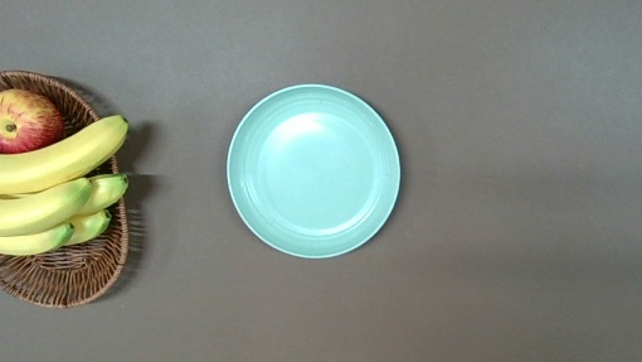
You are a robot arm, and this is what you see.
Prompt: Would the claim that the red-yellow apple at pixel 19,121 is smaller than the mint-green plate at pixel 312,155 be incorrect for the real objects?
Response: no

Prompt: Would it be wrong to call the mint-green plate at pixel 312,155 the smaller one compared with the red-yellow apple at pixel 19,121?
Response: yes

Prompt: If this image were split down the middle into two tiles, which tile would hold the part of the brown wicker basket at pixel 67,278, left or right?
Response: left

